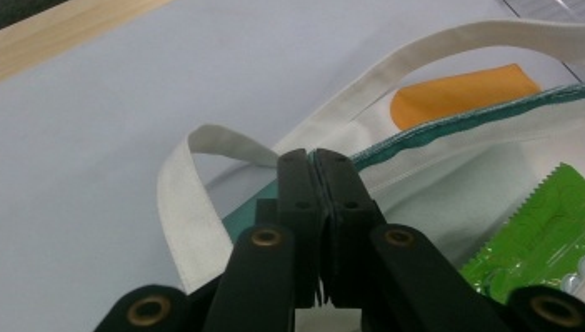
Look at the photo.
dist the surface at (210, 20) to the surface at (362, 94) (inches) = 5.8
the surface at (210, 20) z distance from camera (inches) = 12.2
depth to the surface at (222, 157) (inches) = 10.5
